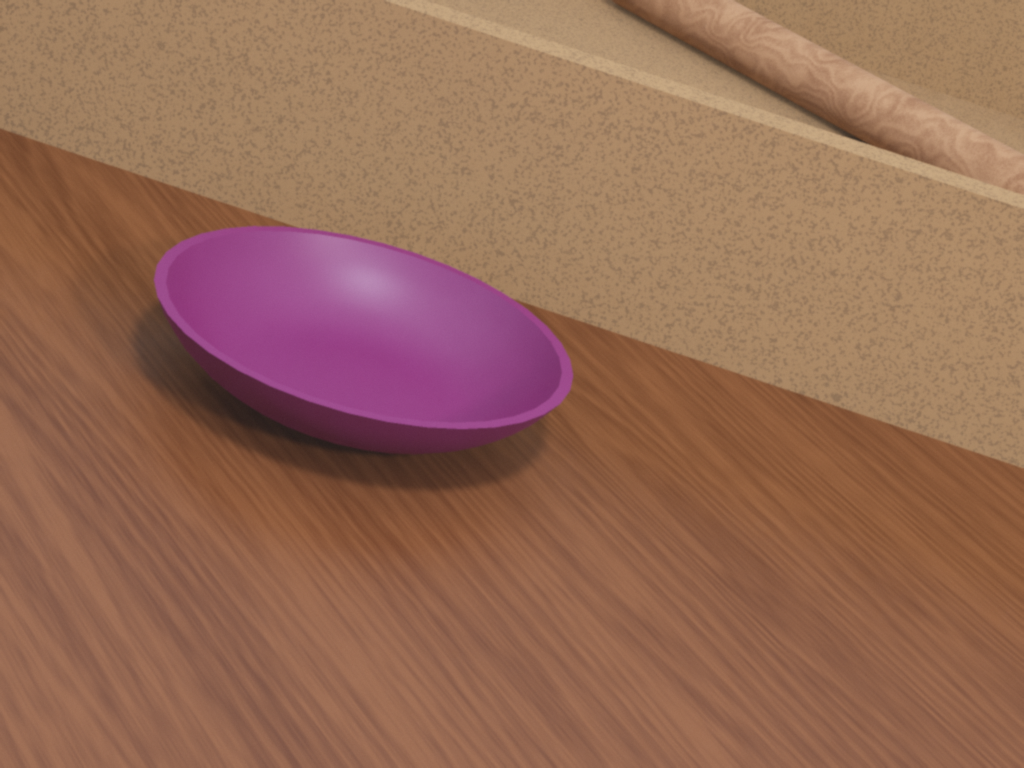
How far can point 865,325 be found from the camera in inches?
26.36

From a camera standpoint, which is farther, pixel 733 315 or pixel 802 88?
pixel 802 88

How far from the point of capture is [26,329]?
57.9cm

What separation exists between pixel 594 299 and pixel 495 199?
0.137 ft

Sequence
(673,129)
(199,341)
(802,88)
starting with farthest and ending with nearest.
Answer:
(802,88) > (673,129) > (199,341)

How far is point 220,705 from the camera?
456mm

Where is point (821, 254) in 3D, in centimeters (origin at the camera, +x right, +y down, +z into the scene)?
(9.0, -3.7, 66.4)

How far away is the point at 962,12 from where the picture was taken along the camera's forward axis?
101.5 cm

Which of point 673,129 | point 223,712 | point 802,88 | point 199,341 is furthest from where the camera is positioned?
point 802,88

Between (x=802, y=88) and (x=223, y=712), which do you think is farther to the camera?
(x=802, y=88)

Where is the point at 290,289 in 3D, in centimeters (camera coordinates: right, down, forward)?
(-6.0, -2.6, 62.1)

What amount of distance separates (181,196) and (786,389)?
18.9 centimetres

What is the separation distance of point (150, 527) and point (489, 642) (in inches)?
3.13

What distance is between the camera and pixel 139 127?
0.69 m

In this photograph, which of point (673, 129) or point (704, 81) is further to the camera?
point (704, 81)

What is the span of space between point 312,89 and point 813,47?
32.4cm

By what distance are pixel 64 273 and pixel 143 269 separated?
25 mm

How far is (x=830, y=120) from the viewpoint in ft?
3.04

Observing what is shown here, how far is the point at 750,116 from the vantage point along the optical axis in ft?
2.15

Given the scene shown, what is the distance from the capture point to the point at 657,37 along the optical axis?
3.219 ft

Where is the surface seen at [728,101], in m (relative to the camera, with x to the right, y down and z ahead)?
(0.063, -0.082, 0.663)

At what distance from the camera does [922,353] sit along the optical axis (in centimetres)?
67.0

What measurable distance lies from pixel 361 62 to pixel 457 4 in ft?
0.93
